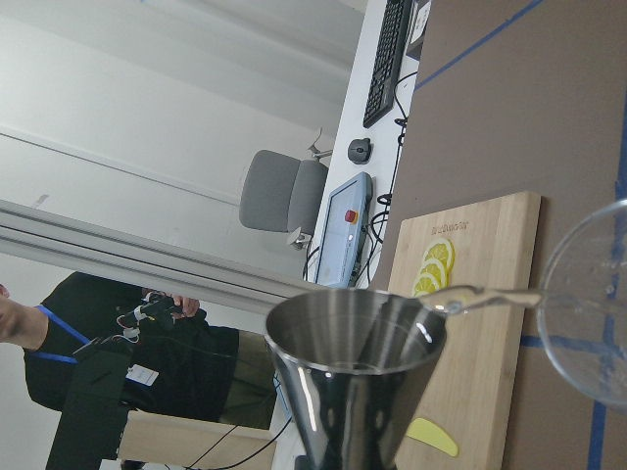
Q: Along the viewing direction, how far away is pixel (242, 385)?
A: ~5.1 ft
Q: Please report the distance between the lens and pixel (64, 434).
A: ~3.5 ft
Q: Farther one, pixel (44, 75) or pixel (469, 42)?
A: Pixel (44, 75)
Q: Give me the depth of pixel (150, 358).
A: ~4.9 ft
